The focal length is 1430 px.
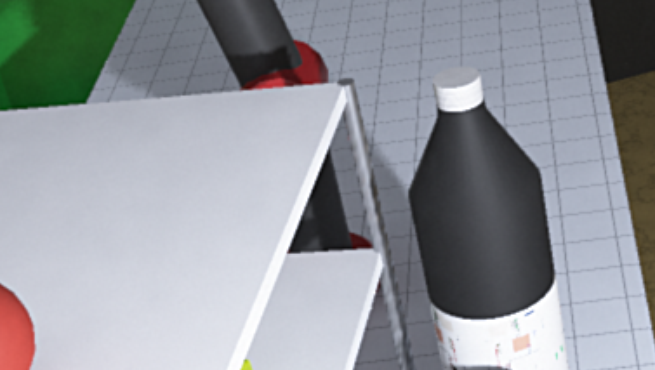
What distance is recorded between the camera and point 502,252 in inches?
35.61

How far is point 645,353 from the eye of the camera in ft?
3.644

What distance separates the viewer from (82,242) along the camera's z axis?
2.823 feet

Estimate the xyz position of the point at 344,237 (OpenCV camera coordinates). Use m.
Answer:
(0.015, 0.045, 1.239)

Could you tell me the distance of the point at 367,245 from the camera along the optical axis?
1267 millimetres

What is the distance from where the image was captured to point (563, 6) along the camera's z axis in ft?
5.616

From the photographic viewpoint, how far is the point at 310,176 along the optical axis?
0.883 metres

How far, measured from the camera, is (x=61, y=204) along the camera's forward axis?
90.7cm

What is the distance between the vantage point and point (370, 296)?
39.59 inches

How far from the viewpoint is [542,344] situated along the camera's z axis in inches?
37.40
